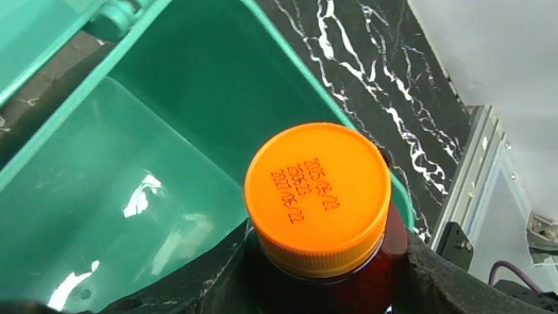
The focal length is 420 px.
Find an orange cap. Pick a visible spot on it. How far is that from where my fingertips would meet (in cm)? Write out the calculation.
Where the fingertips would meet: at (327, 223), depth ≈ 14.9 cm
Orange cap: at (317, 180), depth ≈ 8.0 cm
Forward = object depth − fingertip depth = 8.0 − 14.9 = -6.9 cm
Right of the fingertips ≈ -0.1 cm
Down from the fingertips ≈ -1.7 cm
Total distance = √(forward² + right² + down²) = √((-6.9)² + (-0.1)² + (-1.7)²) = 7.1 cm
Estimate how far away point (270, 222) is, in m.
0.076
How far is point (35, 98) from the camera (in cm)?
19.9
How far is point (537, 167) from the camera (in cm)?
63.4
